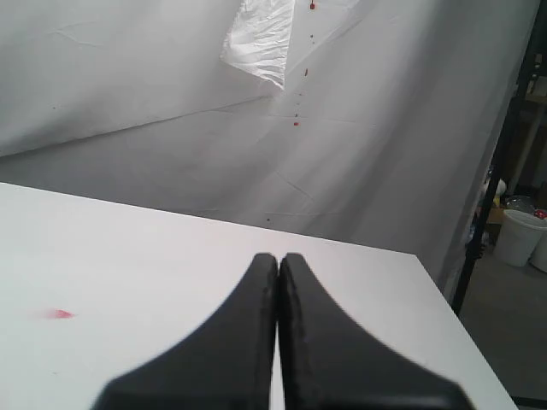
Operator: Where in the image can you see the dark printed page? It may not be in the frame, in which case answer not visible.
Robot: not visible
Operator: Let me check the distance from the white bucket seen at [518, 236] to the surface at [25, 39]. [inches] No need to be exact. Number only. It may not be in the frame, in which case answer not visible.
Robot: 76
